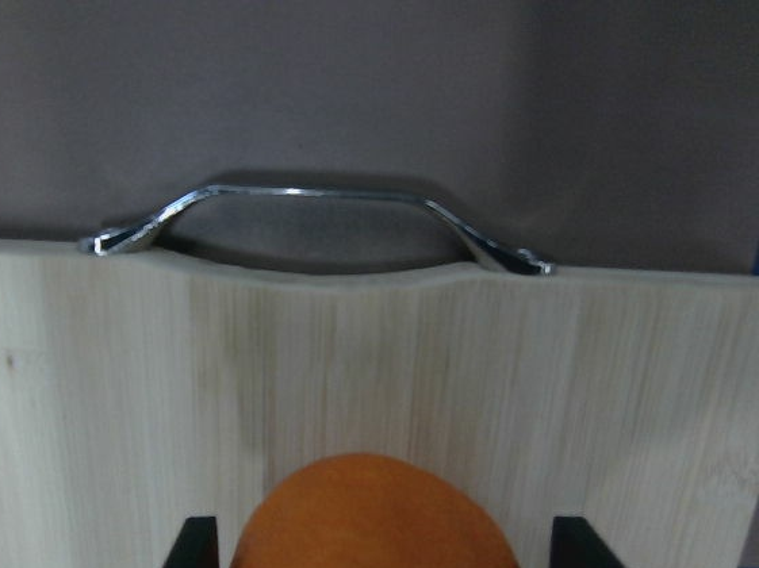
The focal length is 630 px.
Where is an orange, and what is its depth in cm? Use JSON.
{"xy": [367, 553], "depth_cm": 12.0}
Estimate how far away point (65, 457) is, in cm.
17.9
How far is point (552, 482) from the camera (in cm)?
16.7
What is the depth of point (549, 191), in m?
0.149
